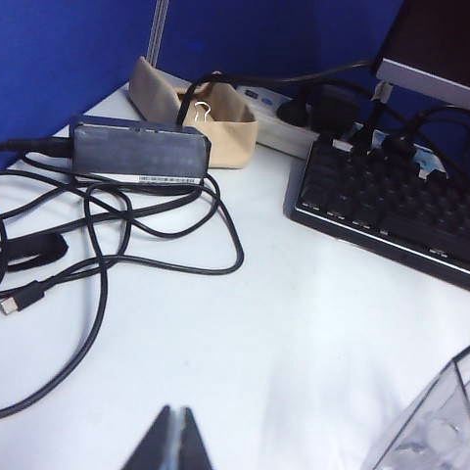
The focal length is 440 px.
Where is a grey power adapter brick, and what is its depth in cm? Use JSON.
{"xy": [125, 151], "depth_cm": 35.5}
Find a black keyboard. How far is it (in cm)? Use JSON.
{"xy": [443, 225], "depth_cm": 40.9}
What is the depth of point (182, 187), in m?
0.39
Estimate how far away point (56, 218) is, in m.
0.32
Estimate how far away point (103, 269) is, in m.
0.28
